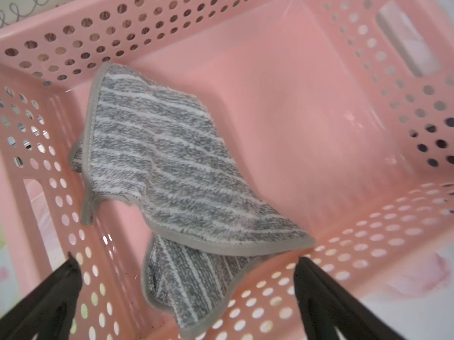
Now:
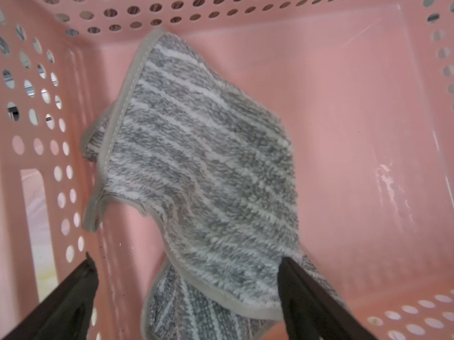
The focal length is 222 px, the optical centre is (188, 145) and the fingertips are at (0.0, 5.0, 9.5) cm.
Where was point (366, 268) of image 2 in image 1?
[324, 202]
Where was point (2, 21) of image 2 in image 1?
out of view
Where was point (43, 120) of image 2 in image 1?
[35, 146]
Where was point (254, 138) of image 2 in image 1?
[180, 116]
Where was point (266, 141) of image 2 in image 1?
[188, 115]
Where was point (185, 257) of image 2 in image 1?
[155, 217]
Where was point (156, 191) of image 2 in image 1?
[131, 181]
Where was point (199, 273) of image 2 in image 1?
[168, 227]
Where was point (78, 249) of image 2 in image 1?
[80, 238]
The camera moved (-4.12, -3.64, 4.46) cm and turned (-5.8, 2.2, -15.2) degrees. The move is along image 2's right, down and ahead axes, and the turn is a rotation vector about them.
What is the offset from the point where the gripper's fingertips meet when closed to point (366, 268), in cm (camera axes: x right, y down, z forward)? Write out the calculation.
In image 1: (324, 202)
Lens distortion: small
Corrected for the turn = (324, 202) rotated by (5.8, -2.2, 15.2) degrees = (293, 209)
Shift in x = 293 - 366 = -73 px
Pixels from centre = 293 - 188 = 105 px
Depth = (focal length * move right - pixels from centre * move ahead) / shift = (222 * (-4.12) - 105 * 4.46) / (-73) = (-914.64 - 468.3) / (-73) = -1382.94 / (-73) = 18.9 cm
Right of the camera ~ 15.2 cm
Down from the camera ~ 9.8 cm
Offset = (right, down, depth) - fingertips = (15.2, 9.8, 18.9) - (0.0, 5.0, 9.5) = (15.2, 4.8, 9.4) cm
Between the fingers? no
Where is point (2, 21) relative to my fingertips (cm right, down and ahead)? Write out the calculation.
In image 1: out of view, so can't triangulate
Depth ~ 11.0 cm
Right of the camera ~ -9.2 cm
Down from the camera ~ -5.8 cm
Offset = (right, down, depth) - fingertips = (-9.2, -5.8, 11.0) - (0.0, 5.0, 9.5) = (-9.2, -10.8, 1.5) cm
Between the fingers? no
